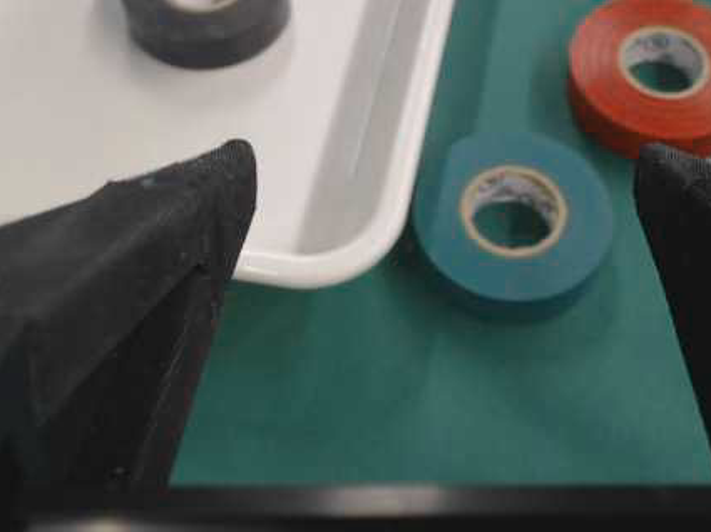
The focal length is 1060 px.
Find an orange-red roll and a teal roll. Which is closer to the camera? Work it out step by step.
Orange-red roll: at (643, 27), depth ≈ 42.4 cm
Teal roll: at (521, 278), depth ≈ 35.3 cm
Compare the depths: 35.3 < 42.4
Closer to the camera: teal roll
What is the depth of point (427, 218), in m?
0.367
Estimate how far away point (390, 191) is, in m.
0.346
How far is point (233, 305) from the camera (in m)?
0.365
